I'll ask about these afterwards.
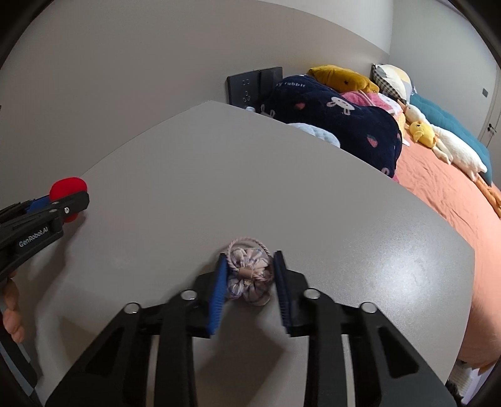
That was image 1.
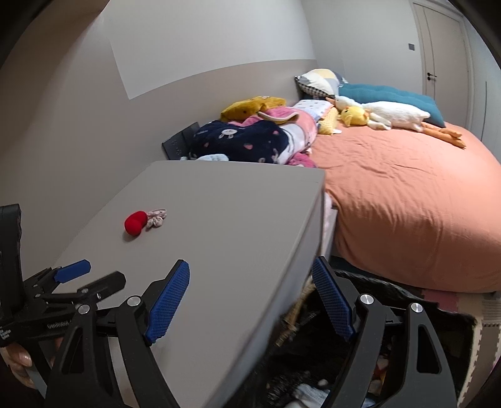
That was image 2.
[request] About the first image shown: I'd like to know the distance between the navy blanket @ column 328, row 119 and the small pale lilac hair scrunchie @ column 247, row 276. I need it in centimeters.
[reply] 29.0 centimeters
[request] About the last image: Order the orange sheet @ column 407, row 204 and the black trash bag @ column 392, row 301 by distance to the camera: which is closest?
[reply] The black trash bag
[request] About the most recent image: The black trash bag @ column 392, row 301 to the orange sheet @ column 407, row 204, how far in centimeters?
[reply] 55.1 centimeters
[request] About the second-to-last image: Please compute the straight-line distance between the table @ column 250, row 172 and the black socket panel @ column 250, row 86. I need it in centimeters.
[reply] 28.2 centimeters
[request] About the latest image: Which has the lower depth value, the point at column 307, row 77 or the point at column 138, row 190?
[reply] The point at column 138, row 190
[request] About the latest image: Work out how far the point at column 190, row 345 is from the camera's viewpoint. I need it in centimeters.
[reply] 14.3 centimeters
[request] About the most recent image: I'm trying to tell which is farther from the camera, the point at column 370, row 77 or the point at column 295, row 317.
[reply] The point at column 370, row 77
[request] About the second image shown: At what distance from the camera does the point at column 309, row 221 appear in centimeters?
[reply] 23.9 centimeters
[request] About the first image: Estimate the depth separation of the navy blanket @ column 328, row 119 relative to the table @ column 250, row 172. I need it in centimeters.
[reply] 9.7 centimeters
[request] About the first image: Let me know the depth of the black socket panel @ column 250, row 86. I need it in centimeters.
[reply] 34.9 centimeters
